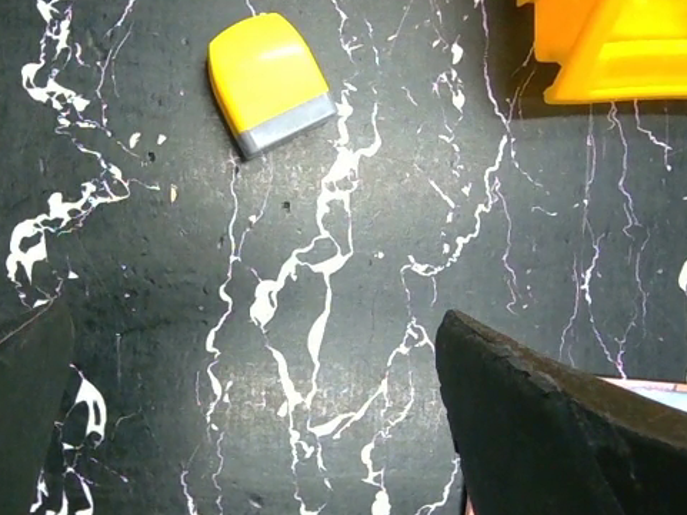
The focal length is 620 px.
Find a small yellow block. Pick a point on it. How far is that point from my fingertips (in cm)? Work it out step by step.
Where the fingertips would meet: at (249, 321), depth ~ 14.9 cm
Small yellow block: at (267, 80), depth ~ 25.6 cm
Ahead = object depth - fingertip depth = 25.6 - 14.9 = 10.7 cm
Right of the fingertips ~ 0.6 cm
Down from the fingertips ~ -8.7 cm
Distance = sqrt(ahead**2 + right**2 + down**2) = sqrt(10.7**2 + 0.6**2 + (-8.7)**2) = 13.8 cm
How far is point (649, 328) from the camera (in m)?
0.302
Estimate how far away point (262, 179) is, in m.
0.279
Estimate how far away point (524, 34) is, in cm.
29.4
